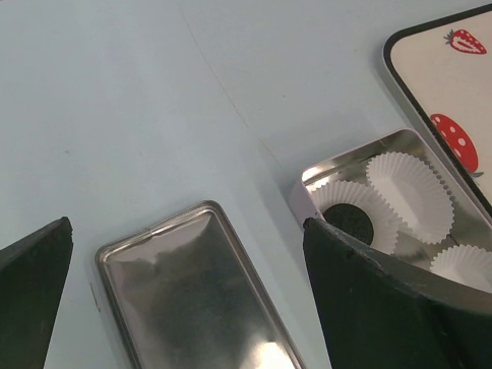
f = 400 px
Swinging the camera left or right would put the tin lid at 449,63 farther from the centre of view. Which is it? left
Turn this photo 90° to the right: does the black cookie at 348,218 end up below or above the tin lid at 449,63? above
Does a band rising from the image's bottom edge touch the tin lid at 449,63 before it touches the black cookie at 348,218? no
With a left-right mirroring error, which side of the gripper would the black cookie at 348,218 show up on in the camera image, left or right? left
